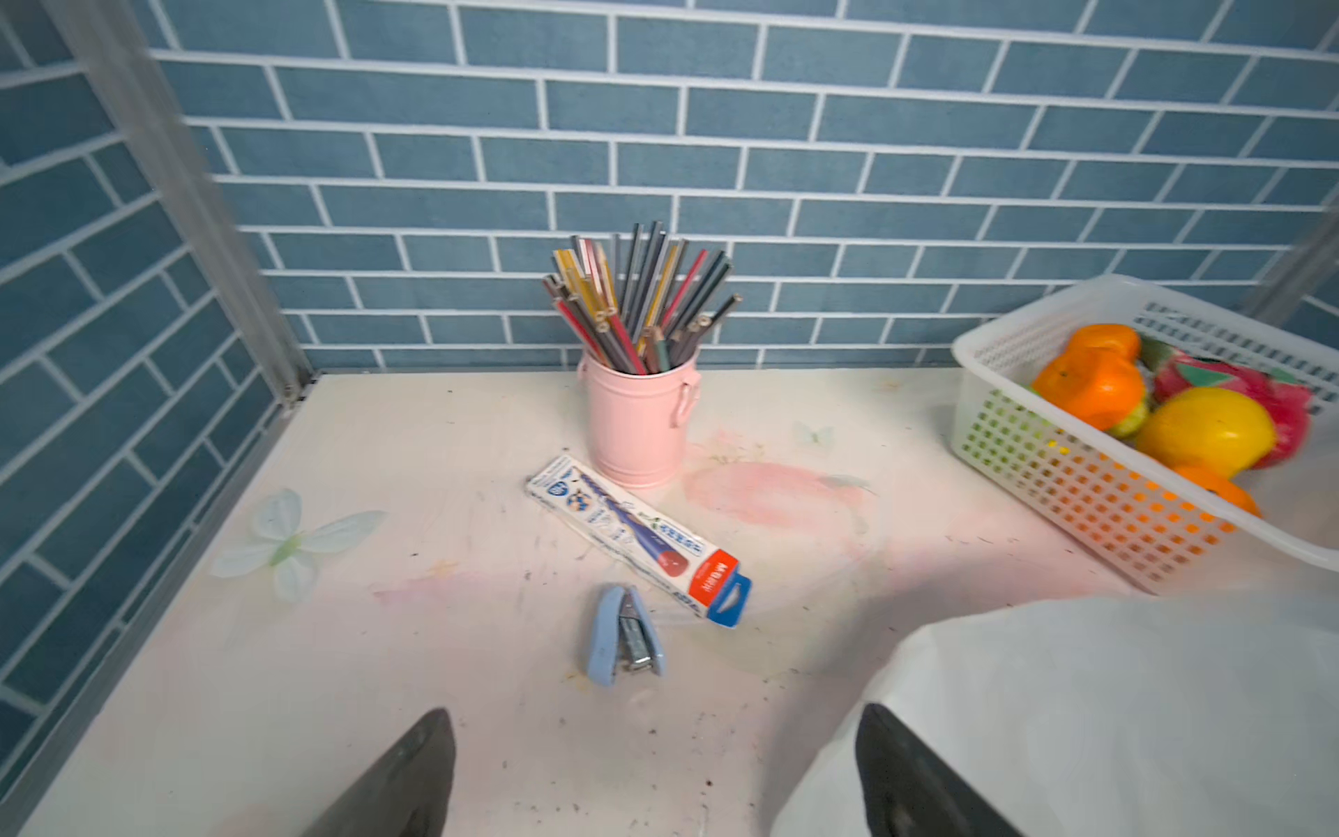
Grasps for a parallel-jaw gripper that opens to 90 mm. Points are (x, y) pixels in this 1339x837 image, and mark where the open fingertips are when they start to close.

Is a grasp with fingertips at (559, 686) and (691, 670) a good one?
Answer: Yes

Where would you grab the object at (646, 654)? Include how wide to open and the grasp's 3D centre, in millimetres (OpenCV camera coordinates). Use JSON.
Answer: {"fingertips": [[577, 641], [673, 638]], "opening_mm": 65, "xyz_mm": [-20, 122, 321]}

